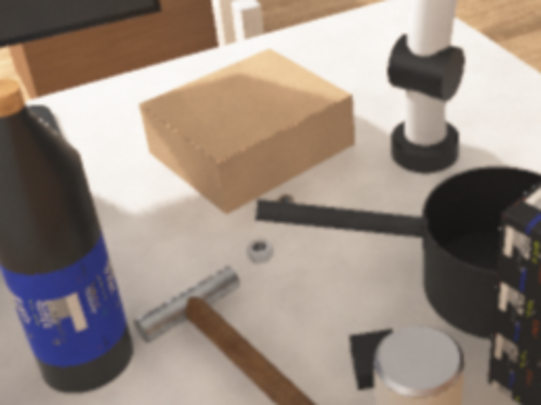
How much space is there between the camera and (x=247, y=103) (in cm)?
106.8

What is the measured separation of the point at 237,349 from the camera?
831 mm

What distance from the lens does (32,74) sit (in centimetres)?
270.1

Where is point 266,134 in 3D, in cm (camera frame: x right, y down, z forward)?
(-0.4, -8.1, 101.1)

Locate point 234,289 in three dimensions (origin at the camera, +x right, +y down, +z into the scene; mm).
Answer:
(-35, 91, 918)

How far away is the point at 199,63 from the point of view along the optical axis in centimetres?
131.7

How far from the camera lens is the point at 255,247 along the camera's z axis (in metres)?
0.966

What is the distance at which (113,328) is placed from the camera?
2.706 feet

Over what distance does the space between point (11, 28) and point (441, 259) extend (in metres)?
0.614

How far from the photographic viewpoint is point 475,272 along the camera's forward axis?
780 millimetres

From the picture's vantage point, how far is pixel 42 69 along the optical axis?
2707mm

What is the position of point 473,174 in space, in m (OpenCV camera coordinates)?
(0.221, -0.030, 0.897)

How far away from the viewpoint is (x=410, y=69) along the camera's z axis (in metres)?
0.973
